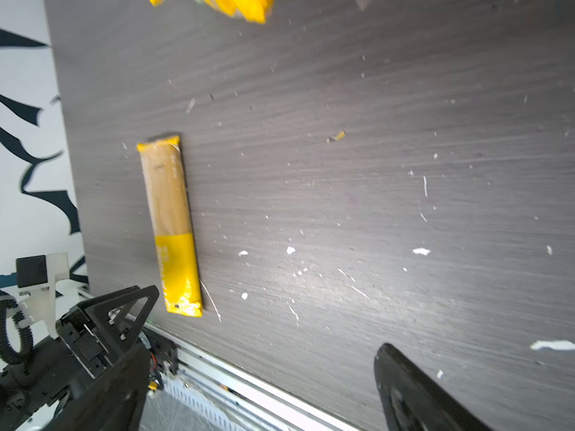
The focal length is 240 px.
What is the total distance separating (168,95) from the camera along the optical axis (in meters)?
0.36

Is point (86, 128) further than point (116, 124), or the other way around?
point (86, 128)

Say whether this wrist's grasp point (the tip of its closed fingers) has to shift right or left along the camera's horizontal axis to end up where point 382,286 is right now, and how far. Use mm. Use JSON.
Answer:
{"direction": "right", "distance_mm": 106}

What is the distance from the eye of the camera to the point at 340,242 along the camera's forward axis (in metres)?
0.27

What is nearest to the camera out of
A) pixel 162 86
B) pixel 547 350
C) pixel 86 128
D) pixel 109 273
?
pixel 547 350

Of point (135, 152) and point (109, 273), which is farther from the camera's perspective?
point (109, 273)

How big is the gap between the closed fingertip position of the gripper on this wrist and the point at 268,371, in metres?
0.30

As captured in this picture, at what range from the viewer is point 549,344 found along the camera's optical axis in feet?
0.68

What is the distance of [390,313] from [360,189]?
123mm

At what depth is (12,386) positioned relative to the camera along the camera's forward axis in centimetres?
21.9

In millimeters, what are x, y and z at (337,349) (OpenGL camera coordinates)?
(58, -149, -291)

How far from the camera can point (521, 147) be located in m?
0.20

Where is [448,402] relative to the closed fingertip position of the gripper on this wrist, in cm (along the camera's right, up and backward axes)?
(5.2, 0.5, 2.6)

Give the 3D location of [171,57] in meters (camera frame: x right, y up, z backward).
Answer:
(-0.172, 0.219, -0.343)

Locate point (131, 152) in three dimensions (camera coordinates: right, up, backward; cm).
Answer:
(-28.8, 10.8, -42.1)

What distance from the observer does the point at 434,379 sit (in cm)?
24.9

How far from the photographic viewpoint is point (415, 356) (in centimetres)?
25.3

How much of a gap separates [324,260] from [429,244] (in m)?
0.10

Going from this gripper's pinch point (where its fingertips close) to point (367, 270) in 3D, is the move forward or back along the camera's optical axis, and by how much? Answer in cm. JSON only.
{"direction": "forward", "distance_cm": 16.8}

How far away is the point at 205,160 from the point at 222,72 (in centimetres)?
10.9

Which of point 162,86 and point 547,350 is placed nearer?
point 547,350

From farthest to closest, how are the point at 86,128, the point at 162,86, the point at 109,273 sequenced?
the point at 109,273 > the point at 86,128 > the point at 162,86

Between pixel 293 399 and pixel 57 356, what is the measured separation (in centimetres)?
29.0

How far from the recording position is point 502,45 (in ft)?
0.64

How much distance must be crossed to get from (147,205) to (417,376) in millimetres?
458

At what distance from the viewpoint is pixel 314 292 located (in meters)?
0.29

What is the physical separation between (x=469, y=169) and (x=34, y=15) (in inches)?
35.46
